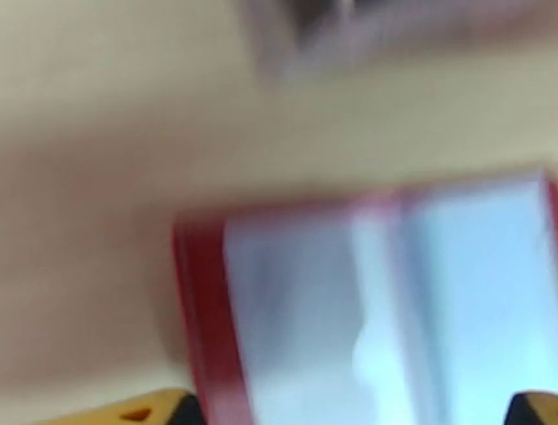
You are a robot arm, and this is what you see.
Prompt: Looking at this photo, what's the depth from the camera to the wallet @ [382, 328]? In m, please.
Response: It's roughly 0.176 meters from the lens.

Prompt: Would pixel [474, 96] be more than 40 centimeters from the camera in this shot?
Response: no

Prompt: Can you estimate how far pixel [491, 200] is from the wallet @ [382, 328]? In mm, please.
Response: Looks like 64 millimeters.

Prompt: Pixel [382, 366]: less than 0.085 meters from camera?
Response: no

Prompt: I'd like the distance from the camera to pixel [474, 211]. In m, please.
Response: It's about 0.190 meters away.

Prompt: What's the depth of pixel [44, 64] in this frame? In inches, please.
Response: It's 6.7 inches away.

